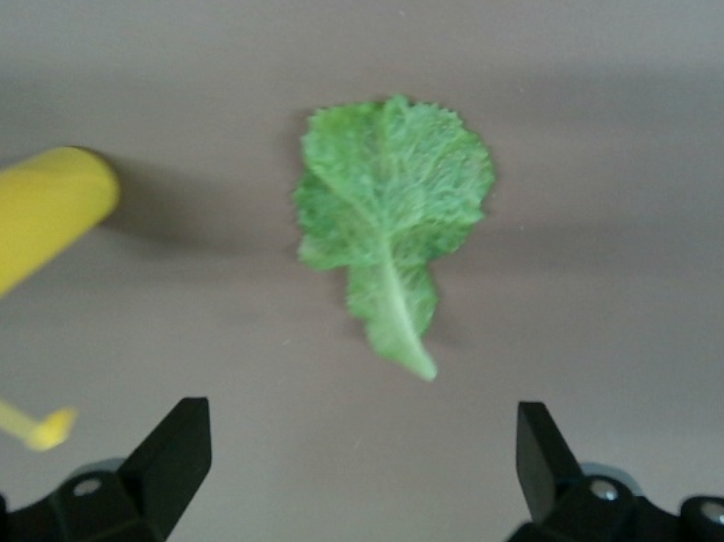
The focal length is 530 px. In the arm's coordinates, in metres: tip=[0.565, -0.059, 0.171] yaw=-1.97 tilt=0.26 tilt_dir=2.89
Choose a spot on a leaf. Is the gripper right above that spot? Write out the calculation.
Leaf: pixel (393, 207)
Spot straight below the gripper: (370, 229)
Error right in the picture: about 0.013 m
Error up in the picture: about 0.013 m
Picture right, in the arm's axes = (cos(yaw), sin(yaw)) = (cos(-1.97), sin(-1.97)) = (-0.389, -0.921)
Picture up, in the arm's axes = (-sin(yaw), cos(yaw)) = (0.921, -0.389)
Move = error right * picture right + error up * picture up = 0.013 * (-0.389, -0.921) + 0.013 * (0.921, -0.389) = (0.007, -0.017) m
Goal = tip + move = (0.565, -0.059) + (0.007, -0.017) = (0.572, -0.076) m
Length of the move = sqrt(0.007^2 + (-0.017)^2) = 0.018 m
Lined up (within 0.02 m)? 0.018 < 0.02, so yes
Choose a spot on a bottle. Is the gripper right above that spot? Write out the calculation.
Bottle: pixel (27, 227)
Spot straight below the gripper: (370, 229)
Error right in the picture: about -0.153 m
Error up in the picture: about 0.030 m
Picture right, in the arm's axes = (cos(yaw), sin(yaw)) = (cos(-1.97), sin(-1.97)) = (-0.389, -0.921)
Picture up, in the arm's axes = (-sin(yaw), cos(yaw)) = (0.921, -0.389)
Move = error right * picture right + error up * picture up = -0.153 * (-0.389, -0.921) + 0.030 * (0.921, -0.389) = (0.087, 0.129) m
Goal = tip + move = (0.565, -0.059) + (0.087, 0.129) = (0.652, 0.070) m
Length of the move = sqrt(0.087^2 + 0.129^2) = 0.156 m
Lined up (within 0.02 m)? 0.156 >= 0.02, so no
